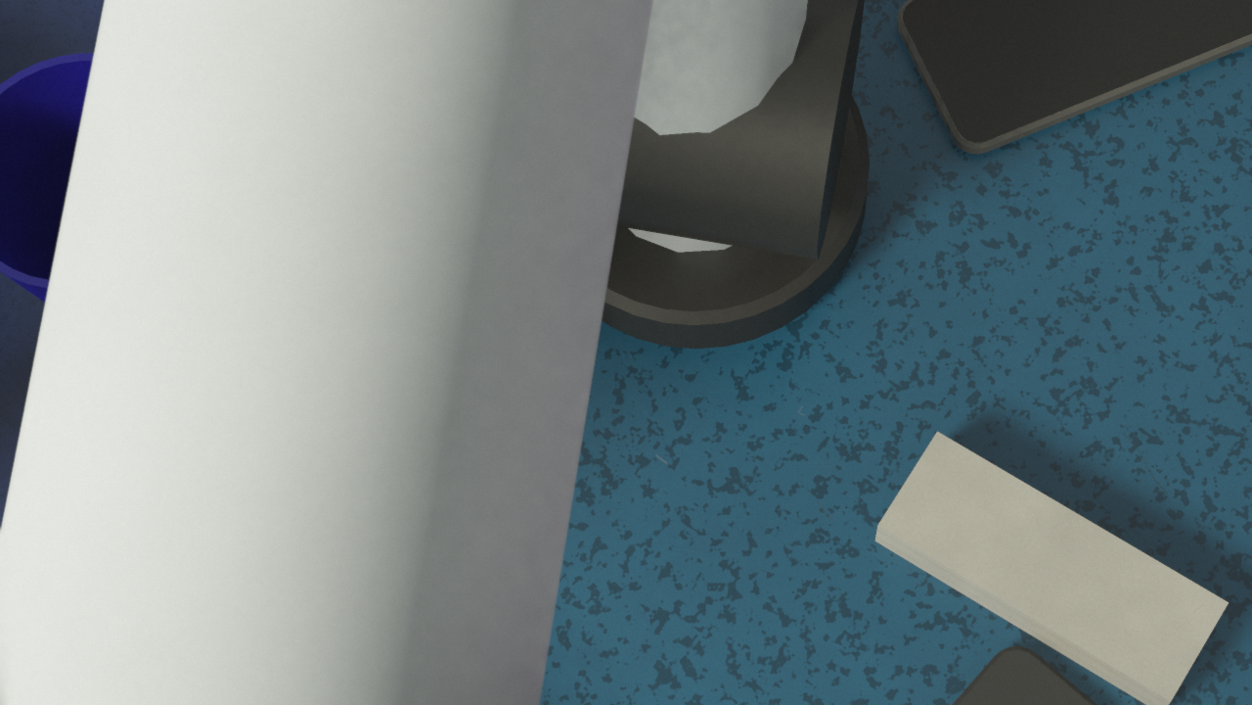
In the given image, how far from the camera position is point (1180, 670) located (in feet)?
2.80

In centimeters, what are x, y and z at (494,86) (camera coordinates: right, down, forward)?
(-1.7, -3.5, 31.3)

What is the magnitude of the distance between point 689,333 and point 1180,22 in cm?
23.6

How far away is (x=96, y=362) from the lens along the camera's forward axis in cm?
31.0

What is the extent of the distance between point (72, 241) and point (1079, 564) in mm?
601

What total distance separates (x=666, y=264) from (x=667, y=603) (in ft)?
0.42

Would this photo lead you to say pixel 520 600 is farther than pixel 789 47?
No

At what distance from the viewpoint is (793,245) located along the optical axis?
840mm

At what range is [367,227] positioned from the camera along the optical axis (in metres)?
0.30

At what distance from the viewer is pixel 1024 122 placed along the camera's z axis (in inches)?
37.01

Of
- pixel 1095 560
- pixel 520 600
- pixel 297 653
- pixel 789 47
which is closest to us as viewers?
pixel 297 653

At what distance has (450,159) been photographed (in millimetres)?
310

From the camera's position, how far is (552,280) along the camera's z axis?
32.1 centimetres

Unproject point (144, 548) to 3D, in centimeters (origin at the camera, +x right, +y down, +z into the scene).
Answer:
(-6.0, 2.5, 30.0)

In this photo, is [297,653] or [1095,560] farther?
[1095,560]

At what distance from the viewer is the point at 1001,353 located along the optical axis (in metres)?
0.92
